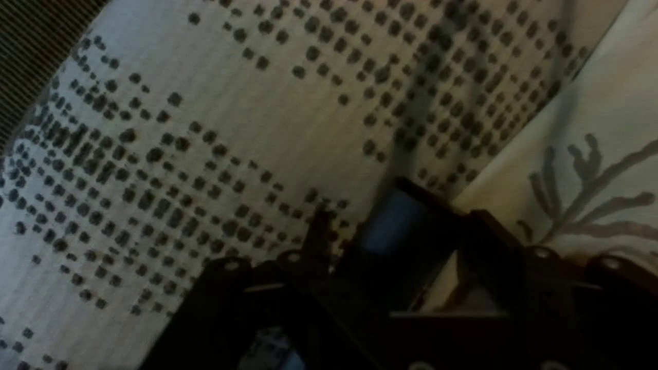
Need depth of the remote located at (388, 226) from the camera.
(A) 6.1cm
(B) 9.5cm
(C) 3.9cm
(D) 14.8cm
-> (D) 14.8cm
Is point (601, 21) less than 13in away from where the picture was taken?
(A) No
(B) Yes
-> (B) Yes
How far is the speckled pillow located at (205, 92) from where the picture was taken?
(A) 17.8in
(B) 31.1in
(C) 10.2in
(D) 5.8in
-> (D) 5.8in
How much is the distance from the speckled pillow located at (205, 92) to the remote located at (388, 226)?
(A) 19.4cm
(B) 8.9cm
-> (B) 8.9cm
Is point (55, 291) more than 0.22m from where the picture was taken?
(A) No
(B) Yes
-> (A) No
